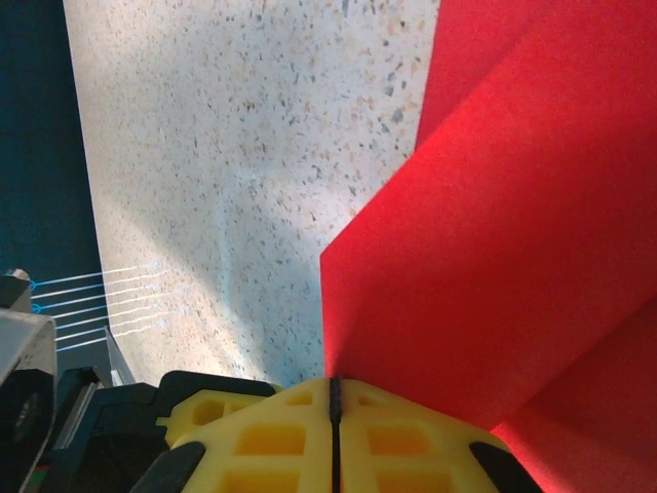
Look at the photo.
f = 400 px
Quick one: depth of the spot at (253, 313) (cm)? Depth: 18.8 cm.
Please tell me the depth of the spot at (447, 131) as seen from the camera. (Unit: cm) Close to 7.3 cm.
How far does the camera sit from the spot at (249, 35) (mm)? Around 150 mm.
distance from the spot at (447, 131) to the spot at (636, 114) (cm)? Roughly 2.8 cm in a straight line.
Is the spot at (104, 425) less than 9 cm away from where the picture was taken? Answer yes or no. no
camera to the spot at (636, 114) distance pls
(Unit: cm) Roughly 5.6 cm from the viewpoint.
